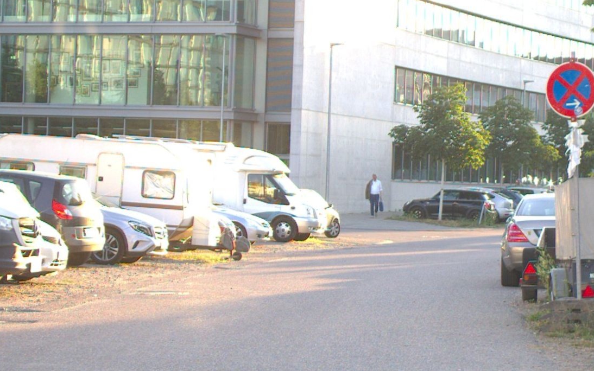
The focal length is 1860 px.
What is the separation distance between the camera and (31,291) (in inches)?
986

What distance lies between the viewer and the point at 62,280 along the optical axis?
28.0 metres

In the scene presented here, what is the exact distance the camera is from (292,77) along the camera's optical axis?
254ft

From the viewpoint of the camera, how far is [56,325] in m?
19.2

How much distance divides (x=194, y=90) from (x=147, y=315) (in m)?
55.5

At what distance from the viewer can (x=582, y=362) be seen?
16.4 metres

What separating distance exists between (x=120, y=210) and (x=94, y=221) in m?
2.67

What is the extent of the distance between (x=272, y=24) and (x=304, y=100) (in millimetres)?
3434

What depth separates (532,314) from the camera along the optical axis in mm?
22600

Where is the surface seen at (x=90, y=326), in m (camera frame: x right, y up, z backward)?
(-2.16, -1.47, -19.49)

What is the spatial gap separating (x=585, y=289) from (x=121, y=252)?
15075 millimetres

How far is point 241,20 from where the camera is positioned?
7603 centimetres

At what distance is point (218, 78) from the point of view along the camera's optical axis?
7628 cm

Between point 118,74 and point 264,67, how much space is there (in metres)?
6.20

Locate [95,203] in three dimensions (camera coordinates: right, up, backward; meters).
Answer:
(-3.43, -0.31, -31.67)

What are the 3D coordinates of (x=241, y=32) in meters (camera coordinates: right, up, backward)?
(-2.22, 6.14, -75.33)

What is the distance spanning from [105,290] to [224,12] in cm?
5127

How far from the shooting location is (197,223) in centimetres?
3909
